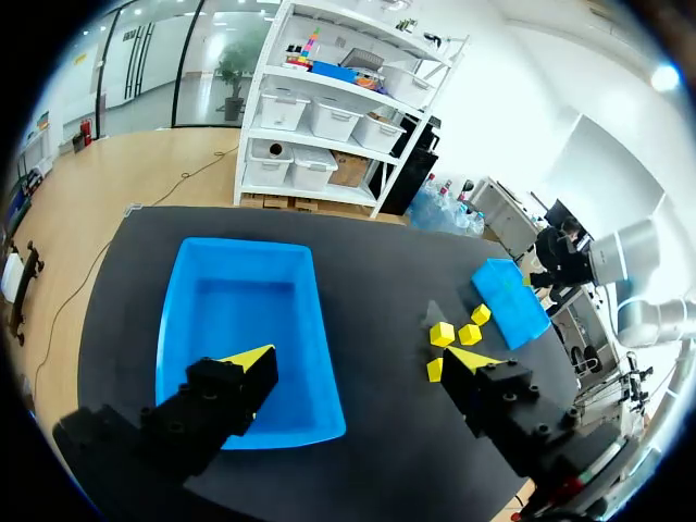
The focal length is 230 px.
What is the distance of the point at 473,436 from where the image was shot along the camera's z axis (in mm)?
258

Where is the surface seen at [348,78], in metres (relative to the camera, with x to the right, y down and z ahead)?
(-0.061, -1.112, 1.024)

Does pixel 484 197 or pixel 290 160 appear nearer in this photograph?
pixel 290 160

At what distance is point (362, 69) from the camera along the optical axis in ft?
3.605

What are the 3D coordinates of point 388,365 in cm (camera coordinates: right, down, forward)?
(4.3, 14.3, 30.4)

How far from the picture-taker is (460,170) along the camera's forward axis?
218.9 cm

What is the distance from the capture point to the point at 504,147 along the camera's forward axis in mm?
2067

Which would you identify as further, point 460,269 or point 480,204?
point 480,204

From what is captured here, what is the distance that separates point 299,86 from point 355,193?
996 millimetres

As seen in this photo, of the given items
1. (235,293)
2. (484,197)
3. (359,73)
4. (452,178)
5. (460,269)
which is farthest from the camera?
(484,197)

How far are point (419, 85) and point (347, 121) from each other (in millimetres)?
553

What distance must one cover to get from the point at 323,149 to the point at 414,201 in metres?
0.974

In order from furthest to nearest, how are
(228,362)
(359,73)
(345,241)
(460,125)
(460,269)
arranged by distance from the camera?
1. (460,125)
2. (359,73)
3. (460,269)
4. (345,241)
5. (228,362)

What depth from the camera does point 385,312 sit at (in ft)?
1.205

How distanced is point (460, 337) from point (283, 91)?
5.374 ft

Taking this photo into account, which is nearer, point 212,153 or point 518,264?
point 518,264

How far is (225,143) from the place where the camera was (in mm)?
1871

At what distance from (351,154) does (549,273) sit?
1.551 metres

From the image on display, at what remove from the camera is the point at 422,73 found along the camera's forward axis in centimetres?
136.7

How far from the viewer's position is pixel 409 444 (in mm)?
229

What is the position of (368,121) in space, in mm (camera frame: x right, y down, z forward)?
(62, -956, 1296)

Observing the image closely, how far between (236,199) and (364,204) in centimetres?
99.5

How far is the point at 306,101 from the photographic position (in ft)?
3.496
